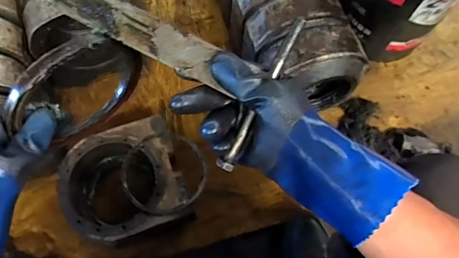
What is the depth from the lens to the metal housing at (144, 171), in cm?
79.6
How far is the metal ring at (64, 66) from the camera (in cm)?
39.5
